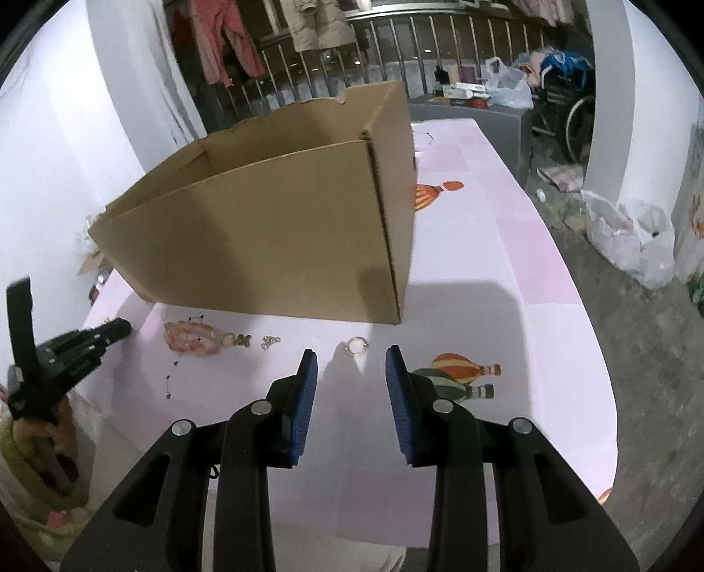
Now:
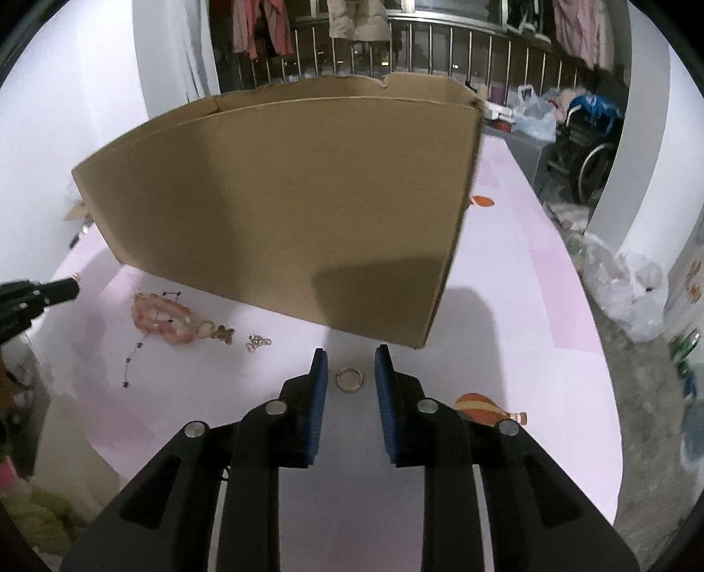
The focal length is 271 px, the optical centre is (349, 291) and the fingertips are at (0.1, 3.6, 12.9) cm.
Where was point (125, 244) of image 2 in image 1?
[148, 286]
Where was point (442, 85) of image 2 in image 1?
[388, 93]
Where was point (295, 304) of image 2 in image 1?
[293, 306]
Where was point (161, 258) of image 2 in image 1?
[181, 292]
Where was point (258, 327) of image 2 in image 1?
[268, 330]
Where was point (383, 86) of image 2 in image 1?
[342, 102]
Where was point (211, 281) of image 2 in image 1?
[226, 302]
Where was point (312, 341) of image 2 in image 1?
[312, 333]
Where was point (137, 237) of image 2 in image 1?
[157, 279]
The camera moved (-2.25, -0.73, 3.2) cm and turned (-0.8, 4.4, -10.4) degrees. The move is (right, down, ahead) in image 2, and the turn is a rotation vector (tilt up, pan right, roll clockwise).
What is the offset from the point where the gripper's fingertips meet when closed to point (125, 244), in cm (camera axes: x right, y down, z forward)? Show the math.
In image 1: (148, 286)
Lens distortion: too large to triangulate
Depth by eye ~ 16.5 cm
Right of the camera ~ -18.6 cm
Down from the camera ~ -3.9 cm
From the fingertips = (right, down, depth) - fingertips = (-18.6, -3.9, 16.5) - (0.1, 3.6, 12.9) = (-18.7, -7.5, 3.6) cm
If I closed now, would that point be between the fingertips? no
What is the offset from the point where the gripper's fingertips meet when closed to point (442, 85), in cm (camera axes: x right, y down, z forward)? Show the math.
In image 1: (388, 93)
Lens distortion: too large to triangulate
Depth by eye ~ 19.1 cm
Right of the camera ~ 8.9 cm
Down from the camera ~ -19.6 cm
From the fingertips = (right, down, depth) - fingertips = (8.9, -19.6, 19.1) - (0.1, 3.6, 12.9) = (8.8, -23.2, 6.2) cm
If I closed now, would that point be between the fingertips? no
